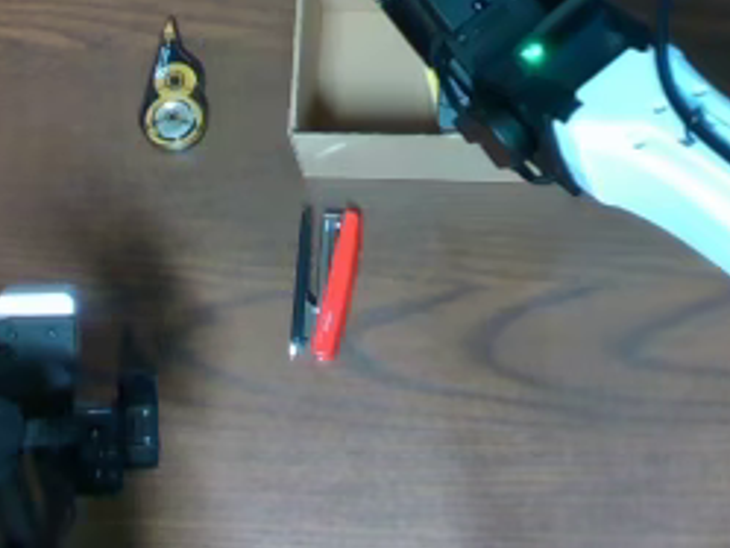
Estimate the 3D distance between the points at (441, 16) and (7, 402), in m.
0.28
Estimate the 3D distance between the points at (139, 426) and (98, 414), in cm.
4.1
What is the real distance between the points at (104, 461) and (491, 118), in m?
0.32
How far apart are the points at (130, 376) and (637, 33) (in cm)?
35.7
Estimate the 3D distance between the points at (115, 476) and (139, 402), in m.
0.04
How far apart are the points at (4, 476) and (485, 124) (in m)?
0.27
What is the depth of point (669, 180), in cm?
53.2
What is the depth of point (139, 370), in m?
0.76
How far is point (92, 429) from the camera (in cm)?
73.2
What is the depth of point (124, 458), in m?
0.78
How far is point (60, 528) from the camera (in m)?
0.68
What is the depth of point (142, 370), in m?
0.76
